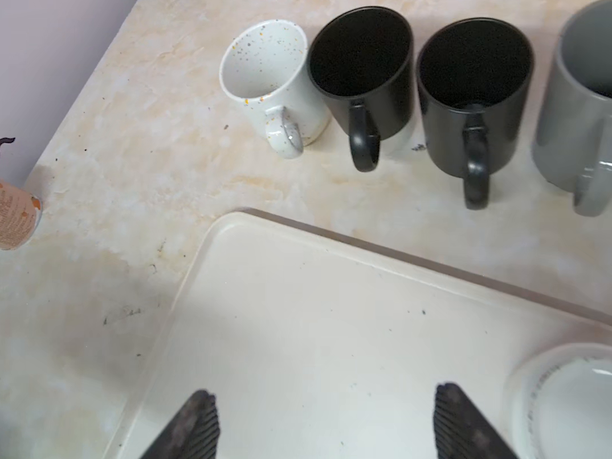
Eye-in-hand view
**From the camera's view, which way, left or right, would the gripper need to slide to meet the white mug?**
left

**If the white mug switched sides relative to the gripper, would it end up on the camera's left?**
no

